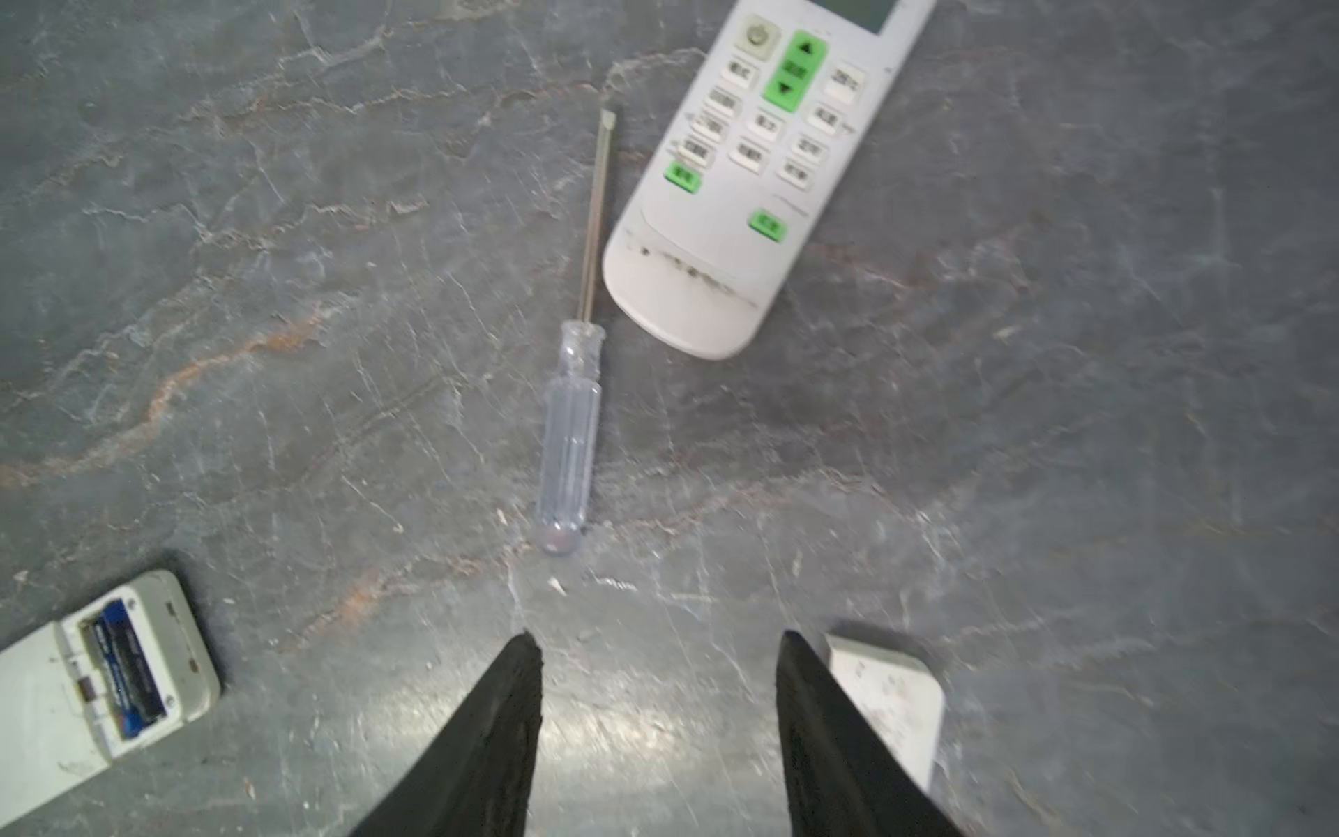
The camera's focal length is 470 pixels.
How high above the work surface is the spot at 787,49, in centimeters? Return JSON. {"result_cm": 1.8}
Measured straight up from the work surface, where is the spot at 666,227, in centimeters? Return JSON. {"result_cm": 1.8}
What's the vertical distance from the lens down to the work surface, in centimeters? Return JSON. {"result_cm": 16.7}
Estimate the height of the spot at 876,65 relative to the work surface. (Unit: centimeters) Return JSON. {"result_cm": 1.7}
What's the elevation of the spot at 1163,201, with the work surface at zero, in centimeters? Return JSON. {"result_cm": 0.0}
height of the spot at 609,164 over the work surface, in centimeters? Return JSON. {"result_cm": 0.0}
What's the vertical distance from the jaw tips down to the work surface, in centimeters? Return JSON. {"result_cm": 7.2}
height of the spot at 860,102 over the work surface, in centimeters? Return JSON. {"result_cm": 1.7}
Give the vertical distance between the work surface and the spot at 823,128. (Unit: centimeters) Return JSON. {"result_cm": 1.9}
